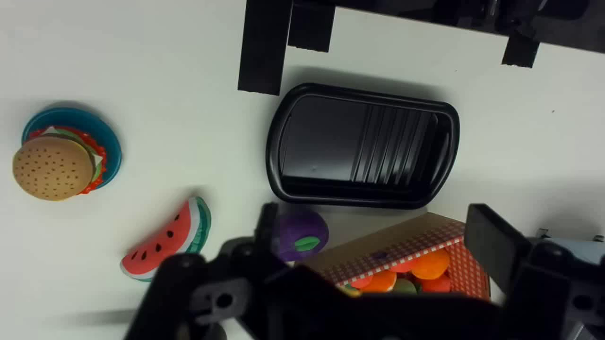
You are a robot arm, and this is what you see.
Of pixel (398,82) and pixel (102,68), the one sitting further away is pixel (398,82).
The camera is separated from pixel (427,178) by 19.3 in.
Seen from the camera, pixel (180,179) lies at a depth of 17.6 in.
